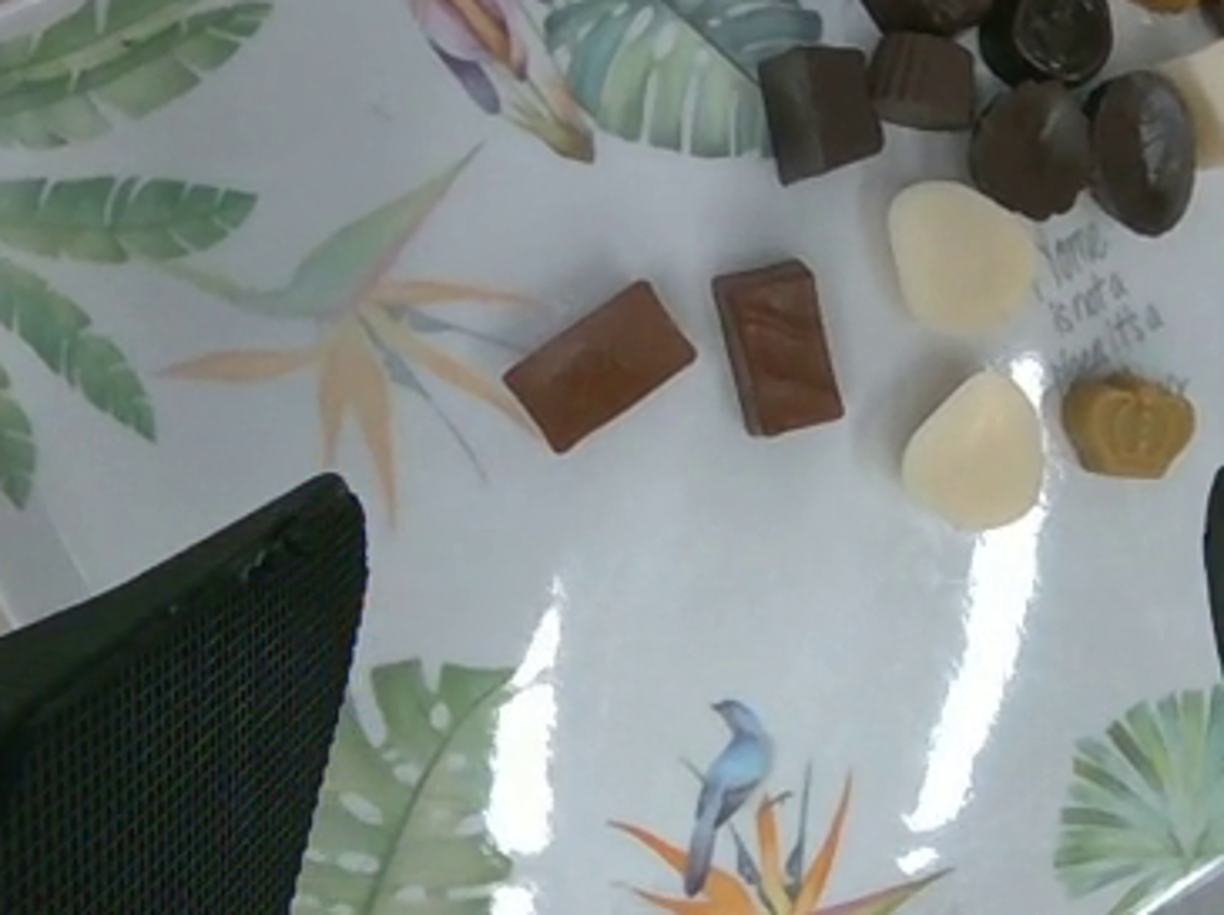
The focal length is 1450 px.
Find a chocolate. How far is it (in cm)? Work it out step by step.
Location: (578, 383)
Opposite edges: (527, 418), (670, 318)
Size in pixels = sqrt((670 - 527)^2 + (418 - 318)^2) = 174 px
Physical size ≈ 3.6 cm
Depth = focal length * physical size / size in pixels = 1450 * 3.6 / 174 = 30.0 cm
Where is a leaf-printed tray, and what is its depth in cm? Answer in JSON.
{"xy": [786, 752], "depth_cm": 32.9}
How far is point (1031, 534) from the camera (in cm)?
33.9
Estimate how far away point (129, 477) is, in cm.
29.8
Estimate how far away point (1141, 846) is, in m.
0.35
